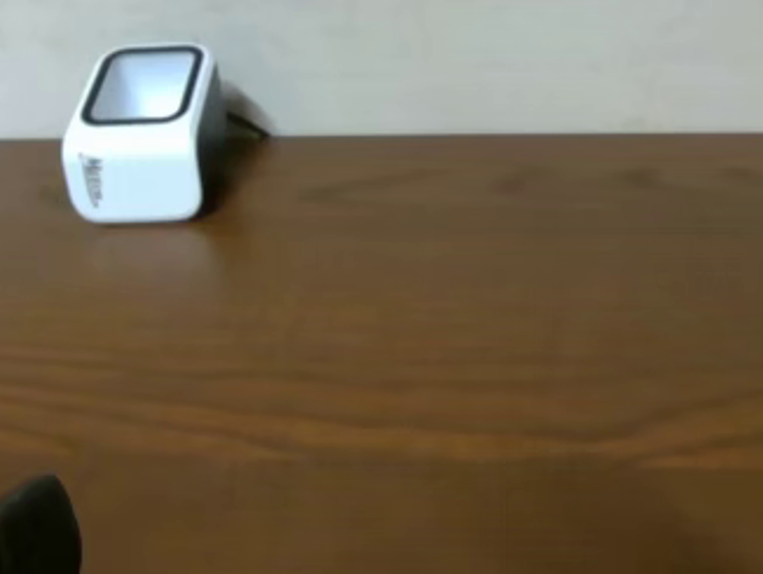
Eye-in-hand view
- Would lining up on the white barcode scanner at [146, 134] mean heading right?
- no
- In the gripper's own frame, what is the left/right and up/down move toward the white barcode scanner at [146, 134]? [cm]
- left: 19.1cm, down: 6.3cm
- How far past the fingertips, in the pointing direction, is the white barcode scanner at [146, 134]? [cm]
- 39.5cm
